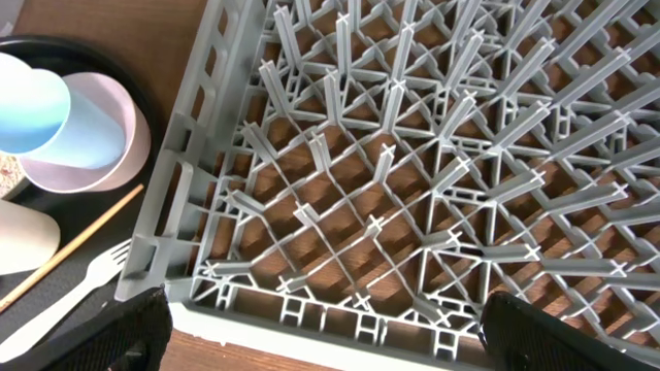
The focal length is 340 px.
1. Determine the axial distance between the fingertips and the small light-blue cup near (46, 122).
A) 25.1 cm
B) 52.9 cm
A
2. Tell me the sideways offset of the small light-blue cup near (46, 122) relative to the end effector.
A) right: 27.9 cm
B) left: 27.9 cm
B
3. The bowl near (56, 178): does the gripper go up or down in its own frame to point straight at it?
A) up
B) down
B
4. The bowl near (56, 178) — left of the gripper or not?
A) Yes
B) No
A
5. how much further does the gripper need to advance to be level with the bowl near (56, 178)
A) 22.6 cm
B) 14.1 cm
A
